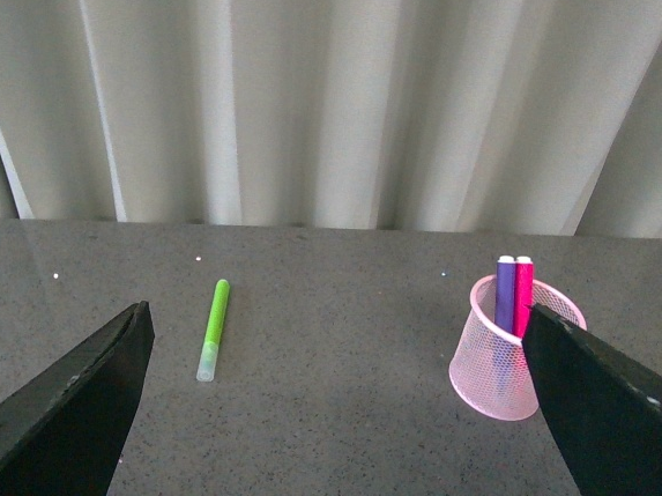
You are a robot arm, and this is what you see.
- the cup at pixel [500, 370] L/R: Right
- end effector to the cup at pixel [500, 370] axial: 186 mm
